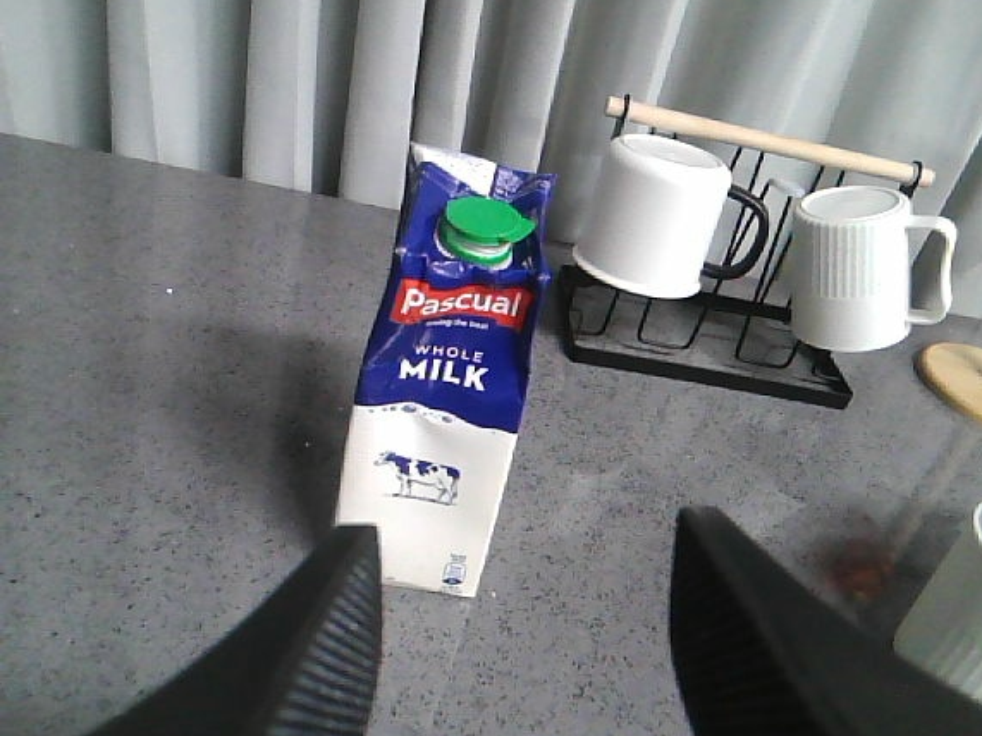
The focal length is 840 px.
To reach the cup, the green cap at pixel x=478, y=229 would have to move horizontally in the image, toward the right.
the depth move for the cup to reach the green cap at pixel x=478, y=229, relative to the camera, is closer
